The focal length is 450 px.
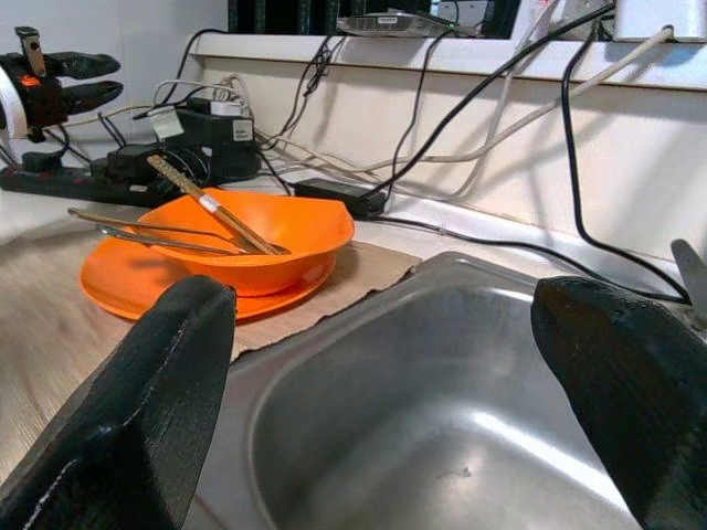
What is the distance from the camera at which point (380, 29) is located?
0.55 m

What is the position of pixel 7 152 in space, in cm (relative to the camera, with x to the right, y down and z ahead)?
(-52.2, -15.8, 66.7)

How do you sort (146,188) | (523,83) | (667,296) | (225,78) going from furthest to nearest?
(225,78) → (146,188) → (523,83) → (667,296)

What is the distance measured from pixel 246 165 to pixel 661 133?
24.22 inches

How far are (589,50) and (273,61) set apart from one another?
0.52 meters

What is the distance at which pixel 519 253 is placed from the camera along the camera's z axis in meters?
0.55

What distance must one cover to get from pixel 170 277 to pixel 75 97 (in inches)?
8.38

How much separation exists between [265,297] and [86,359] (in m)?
0.14

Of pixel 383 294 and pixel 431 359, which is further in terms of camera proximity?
pixel 431 359

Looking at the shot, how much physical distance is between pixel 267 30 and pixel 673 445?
906 millimetres

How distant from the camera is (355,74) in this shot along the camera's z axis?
664 millimetres

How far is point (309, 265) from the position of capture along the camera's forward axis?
1.182ft

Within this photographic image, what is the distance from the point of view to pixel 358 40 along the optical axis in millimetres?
612

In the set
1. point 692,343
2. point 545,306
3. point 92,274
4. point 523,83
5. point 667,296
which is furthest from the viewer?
point 523,83

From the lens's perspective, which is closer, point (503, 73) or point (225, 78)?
point (503, 73)

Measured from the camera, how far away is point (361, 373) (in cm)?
40.2

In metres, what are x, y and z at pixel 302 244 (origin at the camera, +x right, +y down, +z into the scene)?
(-0.052, -0.013, 0.457)

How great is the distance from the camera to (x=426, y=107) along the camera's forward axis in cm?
59.3

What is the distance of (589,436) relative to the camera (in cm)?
8.2

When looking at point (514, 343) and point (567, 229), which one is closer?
point (514, 343)

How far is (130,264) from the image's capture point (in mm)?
433

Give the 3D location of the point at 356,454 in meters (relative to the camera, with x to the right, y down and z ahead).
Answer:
(0.003, 0.188, 0.420)

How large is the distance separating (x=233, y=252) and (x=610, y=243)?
1.346ft
